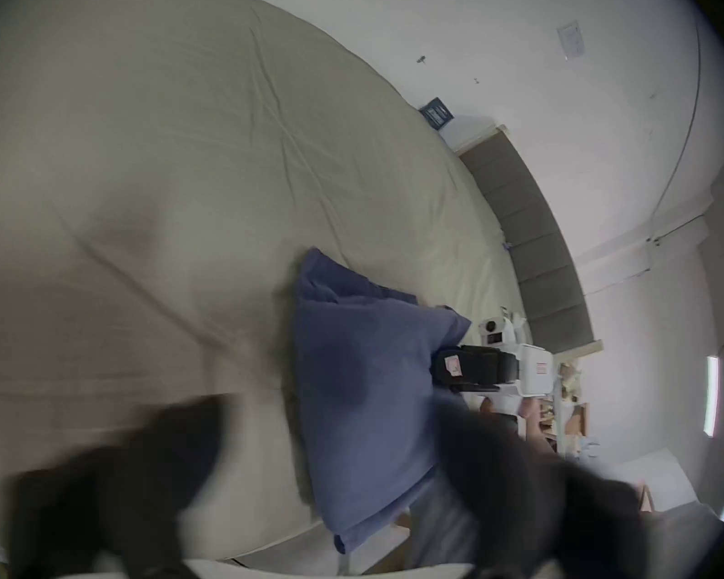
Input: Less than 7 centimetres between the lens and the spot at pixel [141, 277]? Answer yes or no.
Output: No.
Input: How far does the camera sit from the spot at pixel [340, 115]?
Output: About 33.2 centimetres.
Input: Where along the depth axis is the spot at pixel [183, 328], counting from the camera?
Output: About 11.1 centimetres.
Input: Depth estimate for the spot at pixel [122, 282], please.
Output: About 9.0 centimetres.
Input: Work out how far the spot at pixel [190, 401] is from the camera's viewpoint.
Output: About 10.3 centimetres.
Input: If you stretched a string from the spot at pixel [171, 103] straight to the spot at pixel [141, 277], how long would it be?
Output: About 15.2 centimetres.
